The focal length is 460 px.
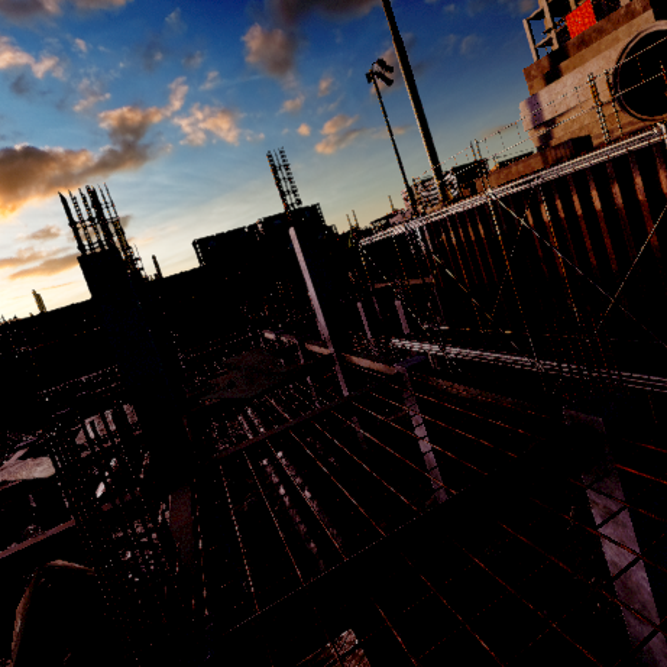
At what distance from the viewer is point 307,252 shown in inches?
561

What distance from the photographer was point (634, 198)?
8289 mm

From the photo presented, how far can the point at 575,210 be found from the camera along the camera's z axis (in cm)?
967

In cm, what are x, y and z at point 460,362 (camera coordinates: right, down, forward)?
(465, 98, 1665)

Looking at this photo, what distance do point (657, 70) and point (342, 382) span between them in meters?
11.5

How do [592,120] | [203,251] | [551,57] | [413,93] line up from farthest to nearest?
[203,251]
[413,93]
[551,57]
[592,120]

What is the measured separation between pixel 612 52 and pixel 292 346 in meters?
14.7

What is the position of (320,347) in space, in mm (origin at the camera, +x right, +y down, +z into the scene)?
(-421, 425, 16720)

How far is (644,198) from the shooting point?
7.97 metres

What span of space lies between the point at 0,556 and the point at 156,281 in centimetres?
3247

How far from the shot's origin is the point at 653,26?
7128 millimetres

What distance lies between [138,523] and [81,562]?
383cm

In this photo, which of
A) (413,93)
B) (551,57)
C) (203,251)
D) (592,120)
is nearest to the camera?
(592,120)

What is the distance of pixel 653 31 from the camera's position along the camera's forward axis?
7211mm

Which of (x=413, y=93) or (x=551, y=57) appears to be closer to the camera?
(x=551, y=57)

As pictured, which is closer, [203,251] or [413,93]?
[413,93]

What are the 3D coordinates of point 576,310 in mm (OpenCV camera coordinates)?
(5715, -569, 10400)

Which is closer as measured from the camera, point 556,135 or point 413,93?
point 556,135

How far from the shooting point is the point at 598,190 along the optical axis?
347 inches

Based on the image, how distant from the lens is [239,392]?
1381cm

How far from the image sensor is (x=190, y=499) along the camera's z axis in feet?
25.0

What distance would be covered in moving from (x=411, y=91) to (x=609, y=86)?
752cm

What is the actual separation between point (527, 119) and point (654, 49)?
5.82m
